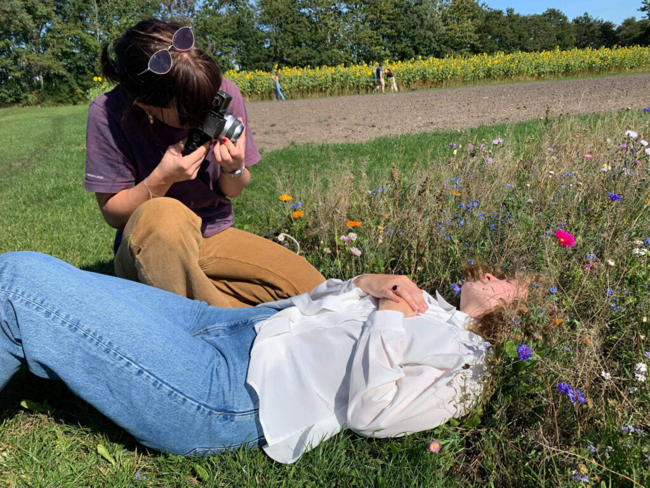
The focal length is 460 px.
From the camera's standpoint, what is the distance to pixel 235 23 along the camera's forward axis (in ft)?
141

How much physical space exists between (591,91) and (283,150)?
10.0 meters

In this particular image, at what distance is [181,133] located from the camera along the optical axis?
96.2 inches

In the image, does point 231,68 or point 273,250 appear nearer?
point 273,250

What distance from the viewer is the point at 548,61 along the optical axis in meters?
25.4

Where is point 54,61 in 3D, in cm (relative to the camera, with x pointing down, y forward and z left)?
(-1400, 3512, 2073)

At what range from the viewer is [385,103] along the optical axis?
49.7 ft

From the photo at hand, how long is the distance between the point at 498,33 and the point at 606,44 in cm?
1470

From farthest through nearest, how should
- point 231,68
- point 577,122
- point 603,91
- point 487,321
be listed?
point 231,68, point 603,91, point 577,122, point 487,321

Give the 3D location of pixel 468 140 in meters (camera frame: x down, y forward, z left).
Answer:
(-1.29, 5.70, -1.78)

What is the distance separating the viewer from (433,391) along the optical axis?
1.59 metres

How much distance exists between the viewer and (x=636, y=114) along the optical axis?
528 centimetres

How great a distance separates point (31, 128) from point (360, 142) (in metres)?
11.1

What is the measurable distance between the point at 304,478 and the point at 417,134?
6890 mm

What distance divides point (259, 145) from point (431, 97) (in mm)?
9981

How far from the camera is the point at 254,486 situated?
64.6 inches

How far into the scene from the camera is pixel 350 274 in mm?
2951

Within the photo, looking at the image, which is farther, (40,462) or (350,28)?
(350,28)

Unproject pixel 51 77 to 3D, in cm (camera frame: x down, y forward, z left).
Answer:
(-1305, 3600, 2154)

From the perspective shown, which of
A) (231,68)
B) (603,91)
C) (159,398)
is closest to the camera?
(159,398)

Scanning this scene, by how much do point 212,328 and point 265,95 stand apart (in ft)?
85.6

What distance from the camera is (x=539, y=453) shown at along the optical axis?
58.5 inches

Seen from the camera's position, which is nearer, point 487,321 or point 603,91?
point 487,321
